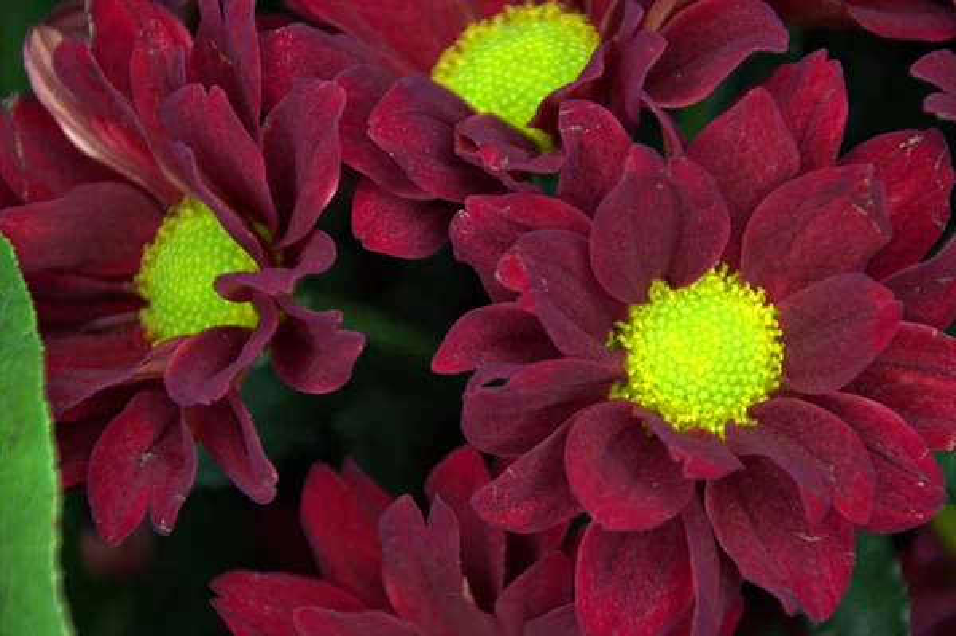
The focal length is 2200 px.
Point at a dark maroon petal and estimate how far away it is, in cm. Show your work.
Pixel: (746, 160)
Edges: (732, 266), (756, 90)
Apparent size = sqrt((756 - 732)^2 + (266 - 90)^2) = 178 px
True size: about 1.8 cm
Distance from the camera = focal length * true size / apparent size = 2200 * 1.8 / 178 = 22.2 cm
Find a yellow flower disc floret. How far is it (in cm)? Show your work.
Pixel: (701, 351)
Edges: (612, 389), (779, 329)
Apparent size = sqrt((779 - 612)^2 + (389 - 329)^2) = 177 px
True size: about 1.8 cm
Distance from the camera = focal length * true size / apparent size = 2200 * 1.8 / 177 = 22.4 cm
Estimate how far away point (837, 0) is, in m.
0.230
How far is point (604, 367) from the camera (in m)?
0.220
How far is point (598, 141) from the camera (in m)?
0.215
